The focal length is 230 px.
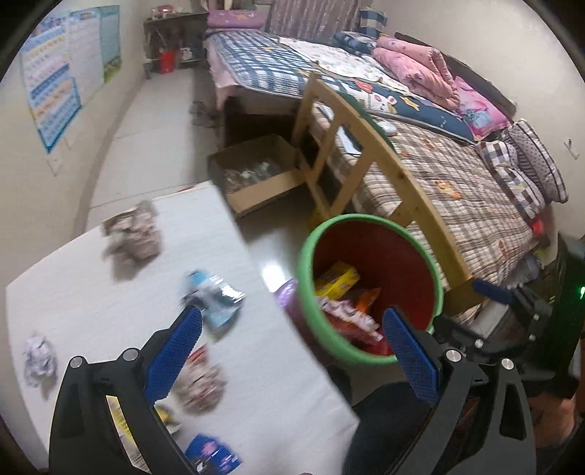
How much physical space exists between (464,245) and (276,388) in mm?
595

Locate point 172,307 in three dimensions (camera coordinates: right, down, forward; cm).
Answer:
(-15.6, 7.9, 25.3)

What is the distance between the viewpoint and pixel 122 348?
0.207 metres

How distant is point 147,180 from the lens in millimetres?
880

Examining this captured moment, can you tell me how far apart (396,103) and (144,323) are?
1.215 metres

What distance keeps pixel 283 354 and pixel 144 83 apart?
2.557m

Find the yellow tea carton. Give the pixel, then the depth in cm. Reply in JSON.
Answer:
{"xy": [336, 280], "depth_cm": 43.5}

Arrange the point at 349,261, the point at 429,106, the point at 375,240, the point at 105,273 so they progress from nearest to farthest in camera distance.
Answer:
the point at 105,273, the point at 375,240, the point at 349,261, the point at 429,106

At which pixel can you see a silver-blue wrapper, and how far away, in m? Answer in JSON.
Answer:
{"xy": [216, 300], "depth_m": 0.243}

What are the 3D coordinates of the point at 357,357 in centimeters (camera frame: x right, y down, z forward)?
(7.9, 13.5, 24.2)

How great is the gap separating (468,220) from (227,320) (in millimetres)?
746

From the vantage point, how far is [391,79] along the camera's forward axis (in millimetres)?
1048

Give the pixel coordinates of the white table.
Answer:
(73,292)

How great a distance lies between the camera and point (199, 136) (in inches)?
42.93

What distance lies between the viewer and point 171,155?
3.226 ft

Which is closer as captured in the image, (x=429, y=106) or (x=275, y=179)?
(x=275, y=179)

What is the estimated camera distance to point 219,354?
0.239 m

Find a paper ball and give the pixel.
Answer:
(38,358)

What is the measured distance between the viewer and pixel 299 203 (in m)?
0.974

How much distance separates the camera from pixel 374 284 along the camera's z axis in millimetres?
470

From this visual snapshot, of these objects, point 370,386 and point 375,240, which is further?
point 370,386
